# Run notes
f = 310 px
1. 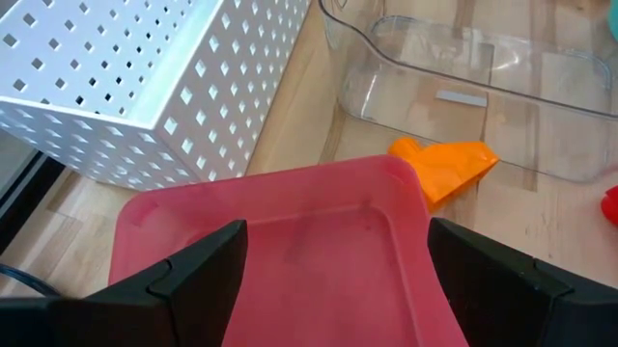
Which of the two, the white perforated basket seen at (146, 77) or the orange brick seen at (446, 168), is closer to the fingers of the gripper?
Closer one's the orange brick.

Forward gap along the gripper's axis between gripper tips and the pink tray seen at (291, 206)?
121 millimetres in the pointing direction.

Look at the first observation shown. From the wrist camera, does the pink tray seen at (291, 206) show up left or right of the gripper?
Easy: left.

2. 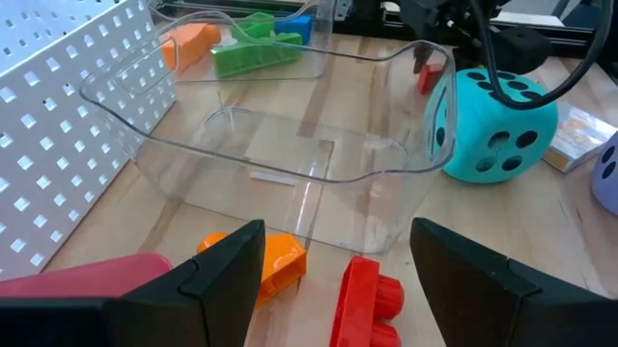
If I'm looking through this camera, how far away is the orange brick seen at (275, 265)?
207 millimetres from the camera.

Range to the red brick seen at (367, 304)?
About 188 millimetres from the camera.

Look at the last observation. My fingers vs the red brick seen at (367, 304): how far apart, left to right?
23 millimetres to the right.

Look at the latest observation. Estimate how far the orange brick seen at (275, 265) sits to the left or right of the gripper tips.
Estimate: 34 millimetres to the left.

